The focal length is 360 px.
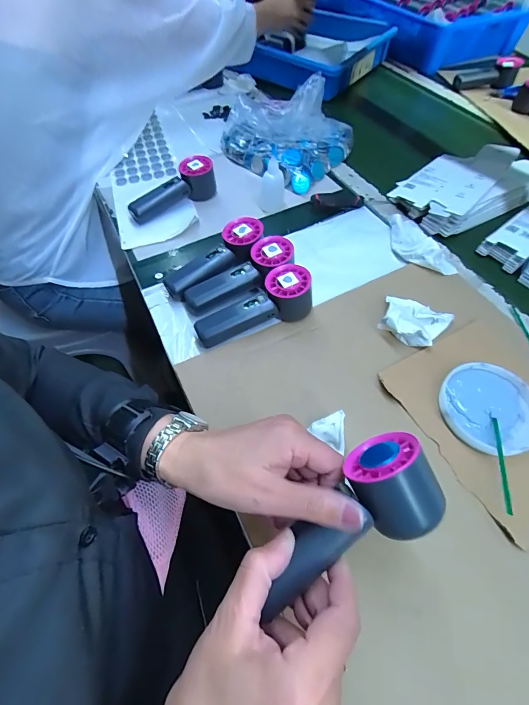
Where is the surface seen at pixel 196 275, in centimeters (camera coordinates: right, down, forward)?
(-9.0, -10.5, 47.4)

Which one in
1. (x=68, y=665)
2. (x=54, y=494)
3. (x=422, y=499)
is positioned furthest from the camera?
(x=422, y=499)

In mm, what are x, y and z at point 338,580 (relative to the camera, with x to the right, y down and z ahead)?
(47, 145, 235)

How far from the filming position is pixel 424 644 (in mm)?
353

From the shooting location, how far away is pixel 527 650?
319mm

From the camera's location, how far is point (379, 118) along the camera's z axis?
82.2 cm

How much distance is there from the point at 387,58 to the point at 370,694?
1.365m

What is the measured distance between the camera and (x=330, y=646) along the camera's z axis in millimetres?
200

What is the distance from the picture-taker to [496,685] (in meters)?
0.319

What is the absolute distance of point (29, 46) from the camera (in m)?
0.526

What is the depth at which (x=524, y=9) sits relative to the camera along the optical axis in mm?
906

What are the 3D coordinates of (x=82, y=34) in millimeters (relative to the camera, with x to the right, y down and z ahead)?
(-286, -500, 543)

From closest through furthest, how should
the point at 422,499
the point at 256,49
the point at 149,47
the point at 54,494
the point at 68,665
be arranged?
the point at 68,665 < the point at 54,494 < the point at 422,499 < the point at 149,47 < the point at 256,49

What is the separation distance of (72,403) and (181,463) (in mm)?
125

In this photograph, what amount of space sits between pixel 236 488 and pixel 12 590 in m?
0.125

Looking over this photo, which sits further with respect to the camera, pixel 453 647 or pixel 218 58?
pixel 218 58

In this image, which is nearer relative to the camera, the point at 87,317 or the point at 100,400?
the point at 100,400

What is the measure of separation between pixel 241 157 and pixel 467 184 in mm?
402

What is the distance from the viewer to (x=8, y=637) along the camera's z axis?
0.535 ft

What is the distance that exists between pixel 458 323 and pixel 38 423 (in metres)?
0.467

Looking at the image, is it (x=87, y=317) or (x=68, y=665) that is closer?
(x=68, y=665)

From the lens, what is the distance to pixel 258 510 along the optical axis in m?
0.248

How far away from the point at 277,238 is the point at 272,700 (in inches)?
17.24
